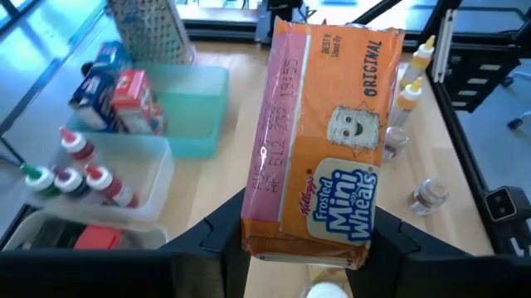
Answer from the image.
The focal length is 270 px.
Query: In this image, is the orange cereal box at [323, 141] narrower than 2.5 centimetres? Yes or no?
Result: No
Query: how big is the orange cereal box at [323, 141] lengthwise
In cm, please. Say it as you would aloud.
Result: Seven centimetres
